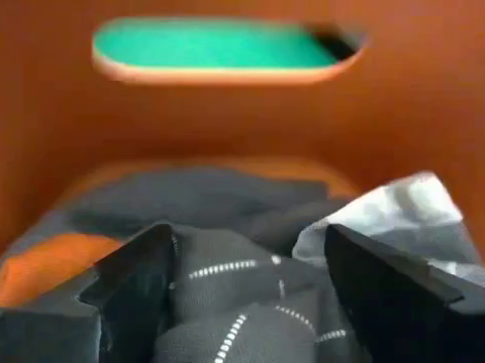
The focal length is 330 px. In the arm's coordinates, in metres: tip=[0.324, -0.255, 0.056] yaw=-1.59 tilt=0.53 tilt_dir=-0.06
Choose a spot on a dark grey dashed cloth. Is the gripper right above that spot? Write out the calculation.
Dark grey dashed cloth: pixel (235, 292)
Where the gripper would land: (251, 238)
Offset right in the image ~ -0.007 m
Offset up in the image ~ -0.015 m
Image right, in the arm's axes = (cos(yaw), sin(yaw)) = (cos(-1.59), sin(-1.59)) = (-0.019, -1.000)
Image up, in the arm's axes = (-sin(yaw), cos(yaw)) = (1.000, -0.019)
Move = offset right * image right + offset up * image up = -0.007 * (-0.019, -1.000) + (-0.015) * (1.000, -0.019) = (-0.015, 0.007) m
New position = tip + move = (0.324, -0.255) + (-0.015, 0.007) = (0.309, -0.248) m
Distance to move = sqrt((-0.015)**2 + 0.007**2) = 0.017 m
Lined up (within 0.02 m)? 0.017 < 0.02, so yes
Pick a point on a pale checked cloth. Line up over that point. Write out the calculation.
Pale checked cloth: pixel (397, 216)
Where the gripper would land: (251, 238)
Offset right in the image ~ 0.047 m
Offset up in the image ~ 0.007 m
Image right, in the arm's axes = (cos(yaw), sin(yaw)) = (cos(-1.59), sin(-1.59)) = (-0.019, -1.000)
Image up, in the arm's axes = (-sin(yaw), cos(yaw)) = (1.000, -0.019)
Move = offset right * image right + offset up * image up = 0.047 * (-0.019, -1.000) + 0.007 * (1.000, -0.019) = (0.006, -0.047) m
New position = tip + move = (0.324, -0.255) + (0.006, -0.047) = (0.330, -0.302) m
Distance to move = sqrt(0.006**2 + (-0.047)**2) = 0.047 m
Lined up before the move (within 0.02 m)? 0.047 >= 0.02, so no
